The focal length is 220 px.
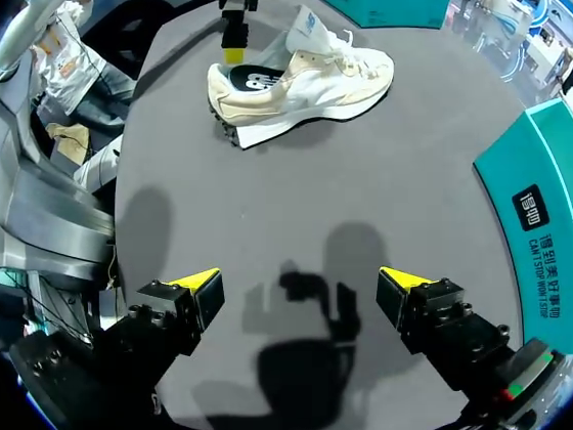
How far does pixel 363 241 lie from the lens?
0.246 metres

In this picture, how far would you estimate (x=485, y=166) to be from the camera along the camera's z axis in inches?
8.48

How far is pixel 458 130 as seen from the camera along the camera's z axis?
257 mm

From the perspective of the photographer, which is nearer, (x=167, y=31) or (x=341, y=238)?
(x=341, y=238)

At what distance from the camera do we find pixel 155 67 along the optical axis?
0.434m

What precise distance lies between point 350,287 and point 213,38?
655 mm

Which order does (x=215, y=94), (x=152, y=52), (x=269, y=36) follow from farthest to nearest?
(x=152, y=52), (x=269, y=36), (x=215, y=94)

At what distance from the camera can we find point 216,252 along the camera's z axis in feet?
0.884

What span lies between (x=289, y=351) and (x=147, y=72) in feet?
2.413

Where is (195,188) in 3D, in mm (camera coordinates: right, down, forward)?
(-134, -36, 299)

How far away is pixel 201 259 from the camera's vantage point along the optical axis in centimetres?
27.0

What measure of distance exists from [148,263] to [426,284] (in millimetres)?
342

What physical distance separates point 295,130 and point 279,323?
0.851ft

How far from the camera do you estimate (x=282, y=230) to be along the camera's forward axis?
0.866ft

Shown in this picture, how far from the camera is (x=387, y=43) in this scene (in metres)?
0.331

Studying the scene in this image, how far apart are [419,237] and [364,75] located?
231 mm

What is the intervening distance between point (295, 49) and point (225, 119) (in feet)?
0.411

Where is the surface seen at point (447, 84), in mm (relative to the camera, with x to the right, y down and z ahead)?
(320, -253, 283)

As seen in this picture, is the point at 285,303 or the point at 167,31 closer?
the point at 285,303

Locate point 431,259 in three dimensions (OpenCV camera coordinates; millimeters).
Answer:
(179, 60, 224)

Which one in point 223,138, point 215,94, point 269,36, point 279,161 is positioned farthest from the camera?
point 269,36

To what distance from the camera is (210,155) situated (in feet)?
1.016

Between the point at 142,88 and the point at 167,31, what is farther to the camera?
the point at 167,31
